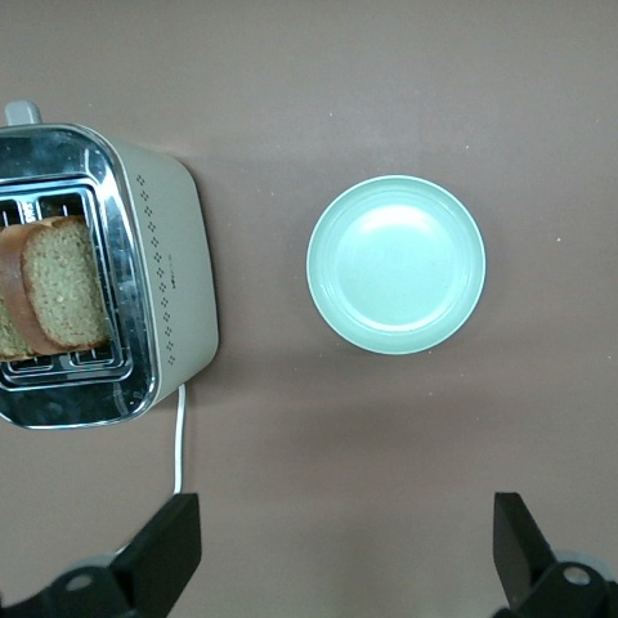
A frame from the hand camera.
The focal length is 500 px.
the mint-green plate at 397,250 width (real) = 19.8cm
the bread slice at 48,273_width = 7.5cm
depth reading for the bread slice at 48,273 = 37.1cm
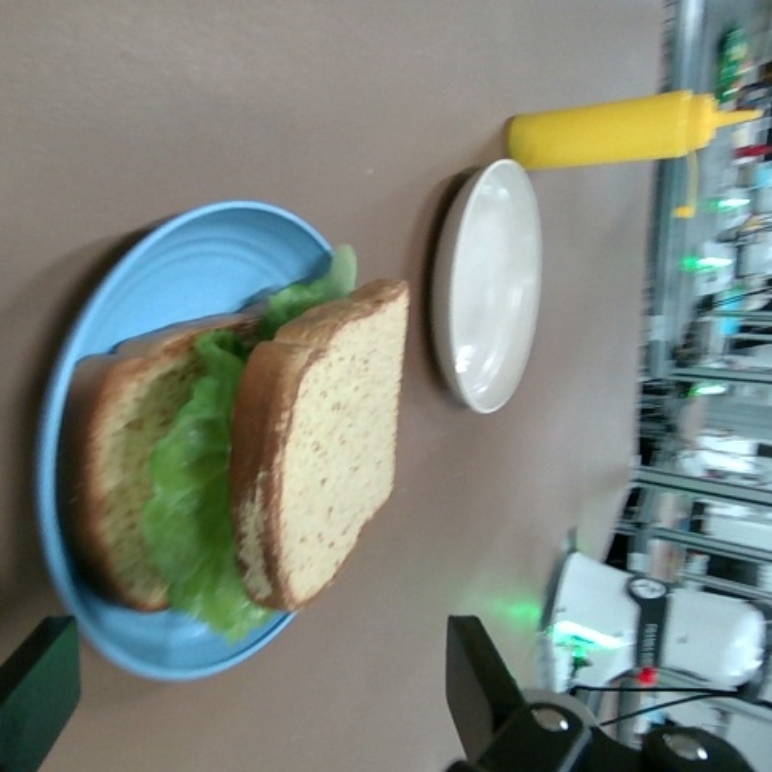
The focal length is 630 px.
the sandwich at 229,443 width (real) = 15.3cm
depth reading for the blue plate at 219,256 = 27.2cm
